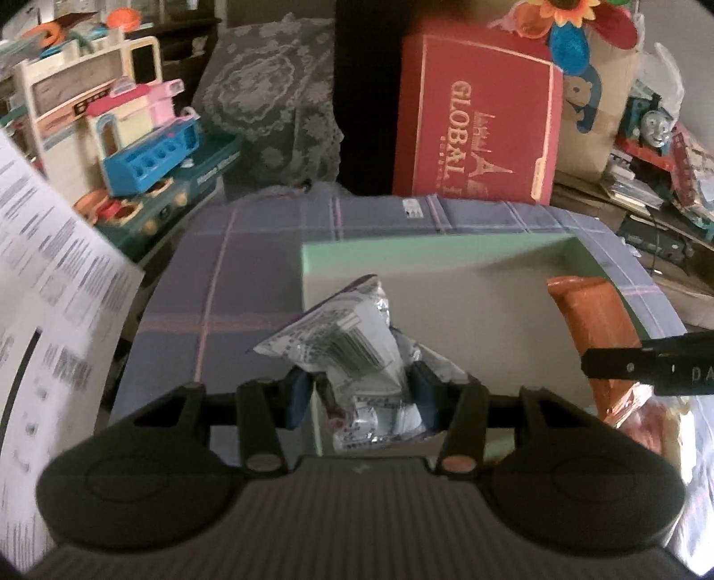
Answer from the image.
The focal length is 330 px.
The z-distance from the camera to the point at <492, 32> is 46.4 centimetres.
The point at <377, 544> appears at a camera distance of 4.0 centimetres.
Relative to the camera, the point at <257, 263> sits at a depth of 40.3 centimetres.
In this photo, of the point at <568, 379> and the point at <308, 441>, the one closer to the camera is the point at <308, 441>.
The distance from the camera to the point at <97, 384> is 31.2 centimetres.
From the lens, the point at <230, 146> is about 80.0 centimetres away.
